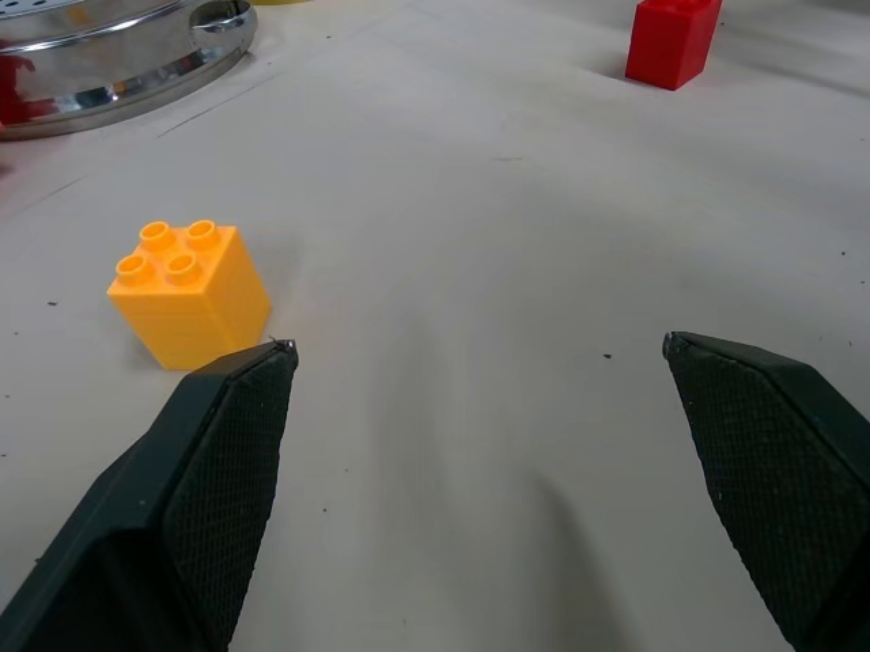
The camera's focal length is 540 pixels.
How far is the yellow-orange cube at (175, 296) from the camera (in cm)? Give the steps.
Real span ≈ 4.1 cm
Opposite edges: (126, 319), (251, 261)
Apparent span = sqrt((251 - 126)^2 + (319 - 261)^2) = 138 px
Distance from the camera = focal length * real span / apparent span = 540 * 4.1 / 138 = 16.0 cm
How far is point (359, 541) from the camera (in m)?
0.134
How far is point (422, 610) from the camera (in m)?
0.121
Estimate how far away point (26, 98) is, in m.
0.293
